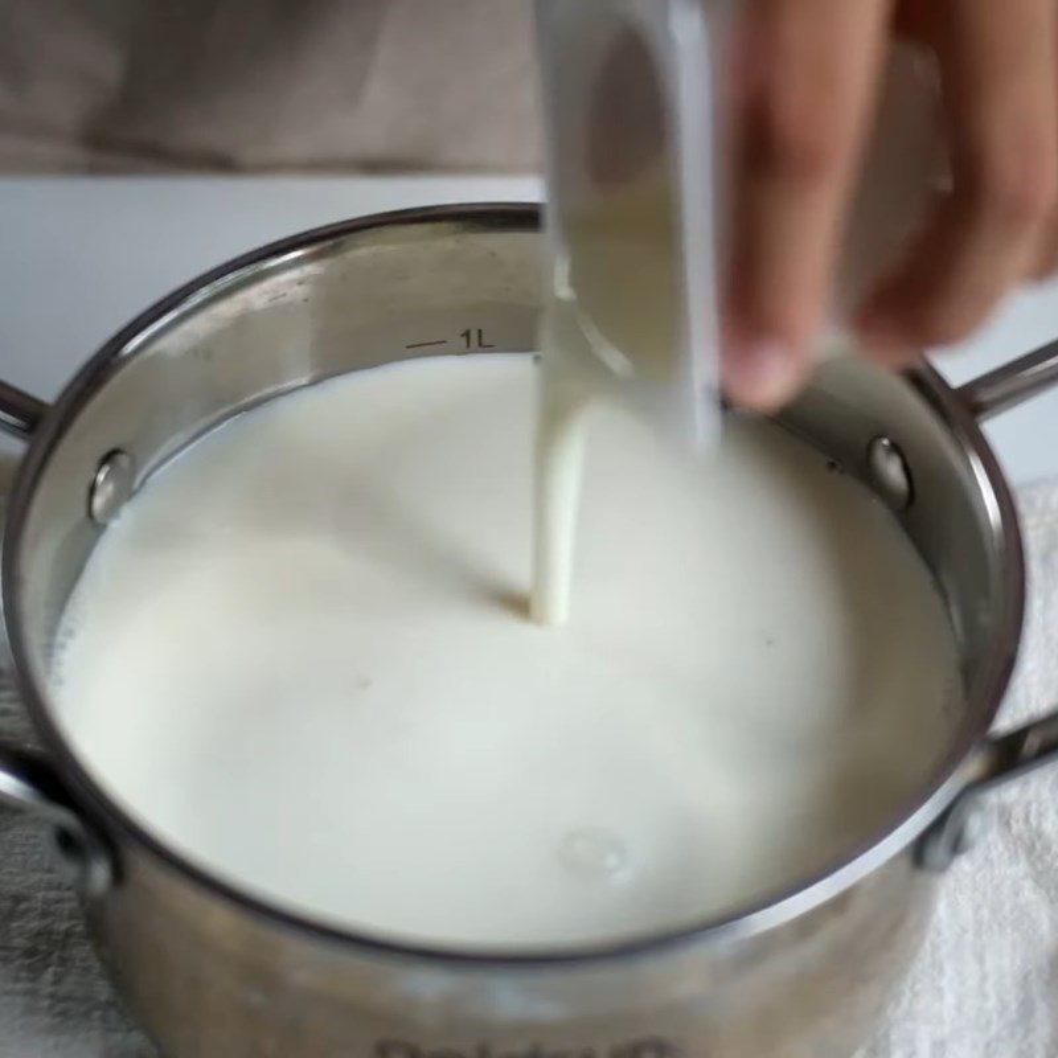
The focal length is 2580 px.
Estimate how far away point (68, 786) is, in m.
0.382
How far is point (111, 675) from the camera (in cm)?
46.9
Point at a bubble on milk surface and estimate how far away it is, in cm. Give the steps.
Location: (594, 854)
Endpoints: (560, 843), (630, 866)
Apparent size = √((630 − 560)² + (866 − 843)²) = 74 px
Actual size ≈ 1.2 cm
Distance = focal length × actual size ÷ apparent size = 2580 × 1.2 ÷ 74 = 41.8 cm
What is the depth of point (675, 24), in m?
0.331
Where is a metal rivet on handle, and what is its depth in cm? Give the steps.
Location: (111, 486)
Endpoints: (97, 524), (124, 452)
Apparent size = √((124 − 97)² + (524 − 452)²) = 77 px
Actual size ≈ 1.4 cm
Distance = focal length × actual size ÷ apparent size = 2580 × 1.4 ÷ 77 = 46.9 cm
